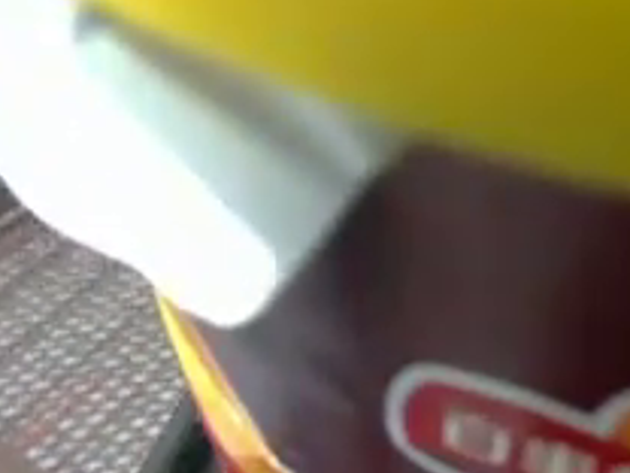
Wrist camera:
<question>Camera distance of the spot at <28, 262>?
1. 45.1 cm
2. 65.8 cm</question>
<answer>2. 65.8 cm</answer>
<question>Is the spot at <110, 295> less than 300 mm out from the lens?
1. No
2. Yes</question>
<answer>1. No</answer>
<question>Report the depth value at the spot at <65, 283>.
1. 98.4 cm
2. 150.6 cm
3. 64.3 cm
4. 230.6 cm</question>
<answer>3. 64.3 cm</answer>
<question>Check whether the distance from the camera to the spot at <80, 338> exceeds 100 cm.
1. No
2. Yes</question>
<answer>1. No</answer>
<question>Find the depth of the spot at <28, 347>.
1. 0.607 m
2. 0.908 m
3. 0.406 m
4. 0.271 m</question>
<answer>1. 0.607 m</answer>
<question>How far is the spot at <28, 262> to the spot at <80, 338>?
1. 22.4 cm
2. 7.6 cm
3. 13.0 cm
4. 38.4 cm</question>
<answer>2. 7.6 cm</answer>
